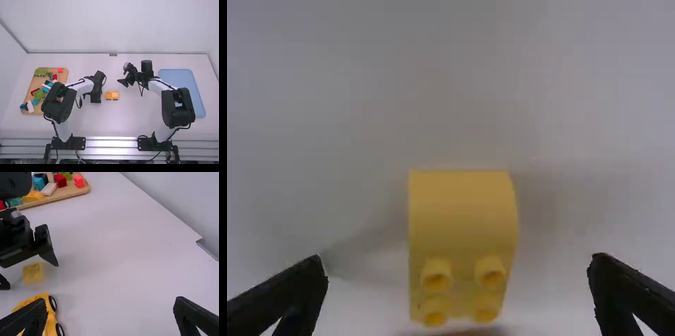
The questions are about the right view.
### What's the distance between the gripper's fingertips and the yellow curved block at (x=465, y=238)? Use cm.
2.4 centimeters

